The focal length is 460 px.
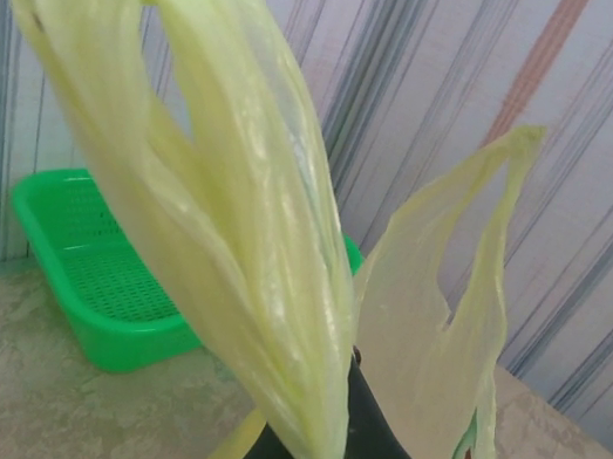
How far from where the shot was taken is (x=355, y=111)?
0.840 metres

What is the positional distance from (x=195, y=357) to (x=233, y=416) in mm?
80

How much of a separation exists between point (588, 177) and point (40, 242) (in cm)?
68.7

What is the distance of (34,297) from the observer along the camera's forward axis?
493 mm

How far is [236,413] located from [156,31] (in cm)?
42.4

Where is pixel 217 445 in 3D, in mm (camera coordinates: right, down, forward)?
(-82, 199, 430)

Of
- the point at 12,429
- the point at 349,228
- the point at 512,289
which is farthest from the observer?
the point at 349,228

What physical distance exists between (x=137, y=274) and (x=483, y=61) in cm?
59.7

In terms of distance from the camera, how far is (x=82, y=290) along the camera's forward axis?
1.700 ft

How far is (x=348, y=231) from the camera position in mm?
913

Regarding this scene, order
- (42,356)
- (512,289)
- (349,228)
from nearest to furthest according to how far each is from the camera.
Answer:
1. (42,356)
2. (512,289)
3. (349,228)

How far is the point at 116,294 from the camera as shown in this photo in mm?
532

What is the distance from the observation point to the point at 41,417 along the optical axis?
15.54 inches

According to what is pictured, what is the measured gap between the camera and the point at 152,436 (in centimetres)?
41.5

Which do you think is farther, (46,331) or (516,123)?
(516,123)

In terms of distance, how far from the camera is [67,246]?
0.557 meters

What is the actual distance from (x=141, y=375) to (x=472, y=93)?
61.9 cm

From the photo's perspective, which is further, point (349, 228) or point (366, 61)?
point (349, 228)

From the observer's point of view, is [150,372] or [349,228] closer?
[150,372]

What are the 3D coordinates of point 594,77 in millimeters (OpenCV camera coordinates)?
(400, -211, 610)

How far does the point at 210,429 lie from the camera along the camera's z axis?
0.441 m

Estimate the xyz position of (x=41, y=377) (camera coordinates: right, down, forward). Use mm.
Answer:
(-240, 134, 423)

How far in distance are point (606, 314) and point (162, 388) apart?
1.987 feet
